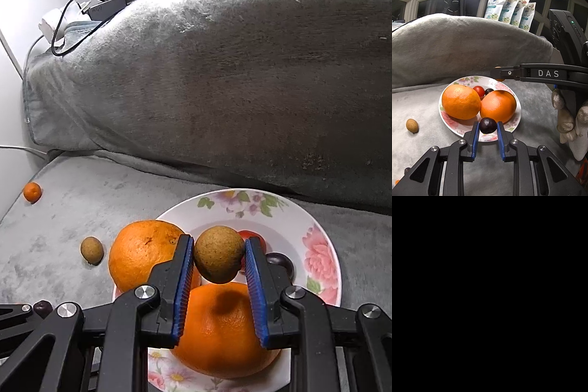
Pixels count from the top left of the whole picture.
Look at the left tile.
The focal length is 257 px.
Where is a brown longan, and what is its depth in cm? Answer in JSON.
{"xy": [218, 254], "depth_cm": 11.0}
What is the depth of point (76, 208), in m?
0.337
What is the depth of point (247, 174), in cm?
25.0
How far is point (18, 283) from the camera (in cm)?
25.8
